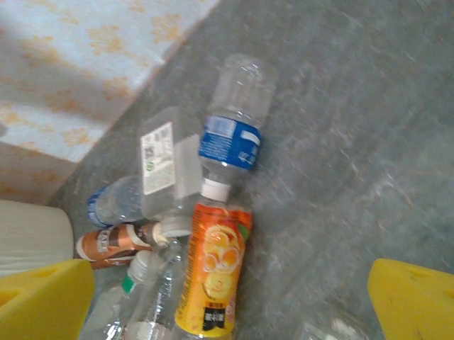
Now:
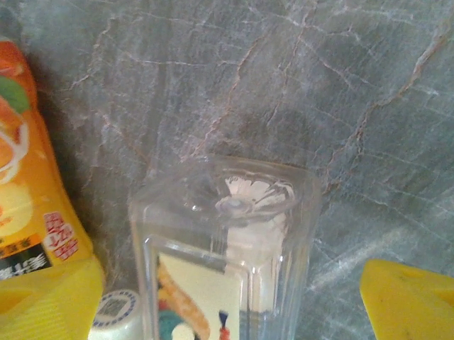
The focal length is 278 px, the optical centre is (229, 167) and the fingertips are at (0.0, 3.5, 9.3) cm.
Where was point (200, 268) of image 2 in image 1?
out of view
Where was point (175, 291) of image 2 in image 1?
out of view
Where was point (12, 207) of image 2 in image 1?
[225, 285]
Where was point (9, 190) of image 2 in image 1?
[228, 277]
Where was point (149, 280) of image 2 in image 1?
out of view
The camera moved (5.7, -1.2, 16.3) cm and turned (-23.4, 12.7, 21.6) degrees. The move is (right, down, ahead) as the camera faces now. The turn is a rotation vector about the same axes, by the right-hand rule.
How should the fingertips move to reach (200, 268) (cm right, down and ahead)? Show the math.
Match in image 1: out of view, so can't triangulate
Estimated depth ≈ 7.5 cm
Right of the camera = (x - centre x) · depth / focal length = (200 - 229) · 7.5 / 278 = -0.8 cm
Down from the camera = (y - centre y) · depth / focal length = (268 - 167) · 7.5 / 278 = 2.7 cm
From the fingertips = (right, down, depth) - fingertips = (-0.8, 2.7, 7.5) - (0.0, 3.5, 9.3) = (-0.8, -0.8, -1.8) cm
Between the fingers? maybe
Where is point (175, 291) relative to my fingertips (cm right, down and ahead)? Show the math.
Match in image 1: out of view, so can't triangulate
Estimated depth ≈ 8.1 cm
Right of the camera = (x - centre x) · depth / focal length = (175 - 229) · 8.1 / 278 = -1.6 cm
Down from the camera = (y - centre y) · depth / focal length = (291 - 167) · 8.1 / 278 = 3.6 cm
From the fingertips = (right, down, depth) - fingertips = (-1.6, 3.6, 8.1) - (0.0, 3.5, 9.3) = (-1.6, 0.1, -1.2) cm
Between the fingers? yes
